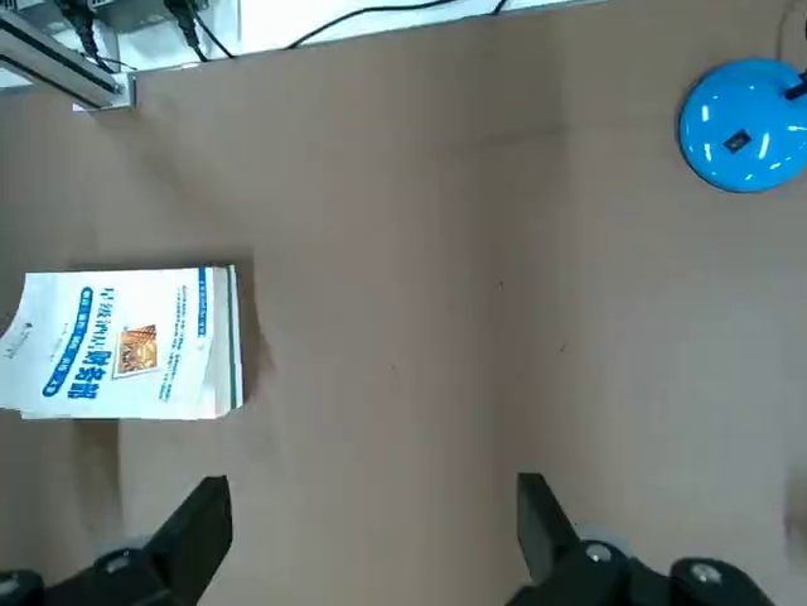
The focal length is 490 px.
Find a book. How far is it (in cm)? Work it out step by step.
Location: (141, 344)
Edges: (121, 272), (121, 417)
Size in the image = 417 - 272 = 145 px
Physical size ≈ 16.4 cm
Distance = focal length × physical size / size in the image = 490 × 16.4 / 145 = 55.4 cm
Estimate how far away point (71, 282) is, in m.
0.56
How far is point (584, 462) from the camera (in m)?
0.55
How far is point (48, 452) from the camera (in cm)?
62.1
